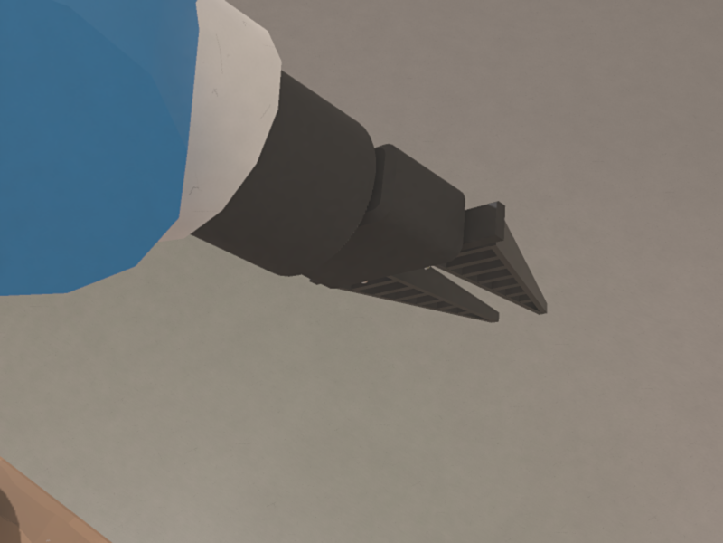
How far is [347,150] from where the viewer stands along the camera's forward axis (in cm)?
32.8

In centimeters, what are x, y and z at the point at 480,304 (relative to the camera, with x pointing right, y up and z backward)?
(5.9, -1.6, -45.7)

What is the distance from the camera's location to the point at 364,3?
9.009 feet

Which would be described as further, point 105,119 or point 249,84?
point 249,84

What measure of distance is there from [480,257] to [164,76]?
0.188 meters

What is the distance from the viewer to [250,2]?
8.979 ft

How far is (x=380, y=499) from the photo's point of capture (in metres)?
1.660

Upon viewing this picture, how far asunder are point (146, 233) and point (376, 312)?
1696 millimetres

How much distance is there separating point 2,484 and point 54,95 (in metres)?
0.478

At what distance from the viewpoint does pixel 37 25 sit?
0.208 m

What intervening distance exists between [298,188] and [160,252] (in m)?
1.790

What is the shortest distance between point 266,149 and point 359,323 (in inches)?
64.37

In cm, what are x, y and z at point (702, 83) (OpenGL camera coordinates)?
(93.2, 51.2, -251.3)

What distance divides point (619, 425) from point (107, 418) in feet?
3.224

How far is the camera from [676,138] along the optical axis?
235.3cm

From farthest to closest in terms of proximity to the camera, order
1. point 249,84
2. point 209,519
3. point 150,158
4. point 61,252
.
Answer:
point 209,519 > point 249,84 > point 61,252 > point 150,158

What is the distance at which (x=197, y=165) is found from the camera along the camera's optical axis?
11.04 inches

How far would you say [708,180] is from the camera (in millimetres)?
2250

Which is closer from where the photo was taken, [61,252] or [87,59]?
[87,59]

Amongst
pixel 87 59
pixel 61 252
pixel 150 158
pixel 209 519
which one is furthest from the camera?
pixel 209 519

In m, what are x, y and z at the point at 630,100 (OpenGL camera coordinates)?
(0.717, 0.454, -2.455)

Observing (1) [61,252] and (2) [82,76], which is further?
(1) [61,252]

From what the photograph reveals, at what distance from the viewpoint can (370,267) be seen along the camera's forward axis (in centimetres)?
37.9
